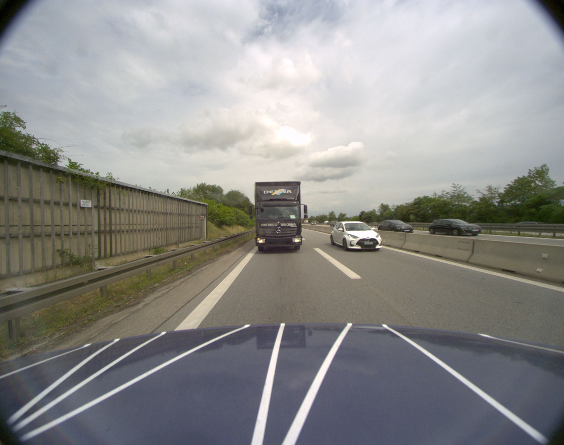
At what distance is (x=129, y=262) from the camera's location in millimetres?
7288

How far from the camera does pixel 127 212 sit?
23.4 ft

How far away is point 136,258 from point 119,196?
245 cm

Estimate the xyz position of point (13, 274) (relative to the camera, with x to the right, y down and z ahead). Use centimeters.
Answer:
(-559, 103, 411)

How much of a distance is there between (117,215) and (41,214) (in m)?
2.06

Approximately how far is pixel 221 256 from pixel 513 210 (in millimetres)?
57505

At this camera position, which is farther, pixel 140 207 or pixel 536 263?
pixel 140 207

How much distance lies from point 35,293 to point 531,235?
29.0m

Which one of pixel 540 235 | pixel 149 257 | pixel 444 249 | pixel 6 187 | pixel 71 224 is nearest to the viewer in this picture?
pixel 6 187

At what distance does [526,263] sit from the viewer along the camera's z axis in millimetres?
5081

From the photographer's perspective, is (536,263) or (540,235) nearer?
(536,263)

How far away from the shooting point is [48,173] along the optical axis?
4.64 metres

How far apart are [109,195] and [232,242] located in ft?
31.4

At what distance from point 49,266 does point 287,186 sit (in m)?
9.21

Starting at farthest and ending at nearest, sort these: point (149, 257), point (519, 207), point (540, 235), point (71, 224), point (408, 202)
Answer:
point (408, 202) → point (519, 207) → point (540, 235) → point (149, 257) → point (71, 224)

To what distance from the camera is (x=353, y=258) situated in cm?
846

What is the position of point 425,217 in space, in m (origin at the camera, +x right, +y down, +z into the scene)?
(46.46, -2.36, 64.76)

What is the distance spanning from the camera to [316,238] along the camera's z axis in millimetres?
19043

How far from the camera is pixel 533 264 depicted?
495cm

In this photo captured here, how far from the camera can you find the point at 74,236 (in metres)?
5.28

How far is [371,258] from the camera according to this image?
8311 mm

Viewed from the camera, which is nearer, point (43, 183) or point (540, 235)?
point (43, 183)

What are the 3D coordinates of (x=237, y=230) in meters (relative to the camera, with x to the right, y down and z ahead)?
(-7.49, 0.90, 32.42)
